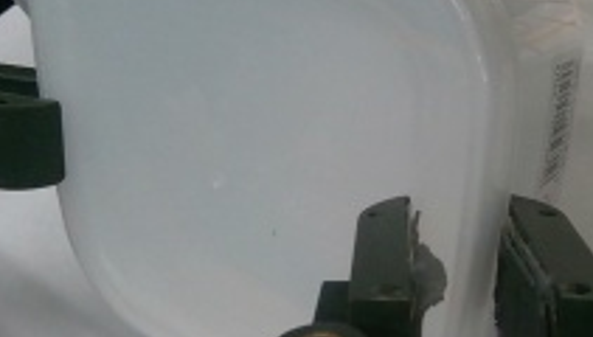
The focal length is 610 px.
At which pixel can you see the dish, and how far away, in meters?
(259, 116), 0.132 meters

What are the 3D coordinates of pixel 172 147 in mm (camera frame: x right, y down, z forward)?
(-30, -5, 160)

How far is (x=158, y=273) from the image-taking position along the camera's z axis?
181 mm

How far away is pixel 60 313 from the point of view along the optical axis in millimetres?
260

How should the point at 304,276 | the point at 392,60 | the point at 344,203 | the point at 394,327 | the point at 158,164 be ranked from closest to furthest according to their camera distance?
1. the point at 394,327
2. the point at 392,60
3. the point at 344,203
4. the point at 304,276
5. the point at 158,164

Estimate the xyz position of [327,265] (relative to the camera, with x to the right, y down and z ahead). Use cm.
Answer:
(0.7, 2.1, 13.3)

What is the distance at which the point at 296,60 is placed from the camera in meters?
0.117

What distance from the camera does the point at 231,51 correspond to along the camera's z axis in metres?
0.130

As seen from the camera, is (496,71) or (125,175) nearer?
(496,71)

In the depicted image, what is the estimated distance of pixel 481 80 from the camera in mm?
87

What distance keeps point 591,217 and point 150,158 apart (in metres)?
0.129

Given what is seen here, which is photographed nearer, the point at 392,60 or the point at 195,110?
the point at 392,60

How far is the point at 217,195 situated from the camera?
15.5cm

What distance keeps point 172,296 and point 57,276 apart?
0.115 metres

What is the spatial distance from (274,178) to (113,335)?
0.452 ft

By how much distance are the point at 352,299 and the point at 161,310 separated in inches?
4.78

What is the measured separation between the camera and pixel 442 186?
9.5cm

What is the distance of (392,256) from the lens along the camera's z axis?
8.3cm
